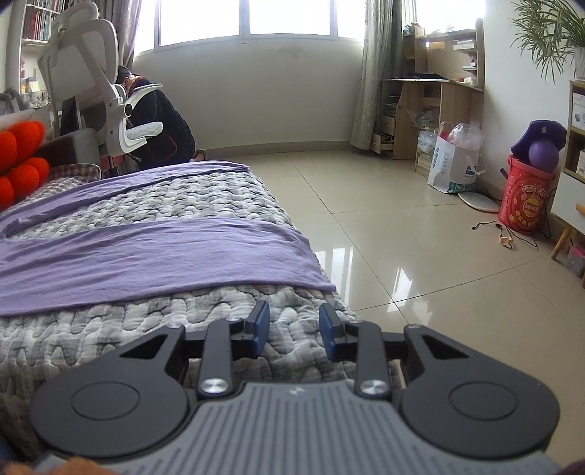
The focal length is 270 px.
<question>how far the spot at (112, 95) from the spot at (364, 114)
In centimeters, please. Leave out the unit.</question>
<answer>188.7</answer>
<question>Estimate the camera's range to the spot at (364, 114). In centimeters, please. Leave out the unit.</question>
<answer>204.9</answer>
<question>For the log: distance between the spot at (198, 176) and the spot at (286, 61), in centimeters? Leave out the unit.</question>
<answer>207.4</answer>
<question>Where along the depth axis is the spot at (112, 95), counting from the camera, in centimeters? Leave out the unit.</question>
<answer>79.1</answer>
<question>Could you estimate how far the spot at (198, 176) is from the camera, in centimeters? Leave out the unit.</question>
<answer>39.9</answer>
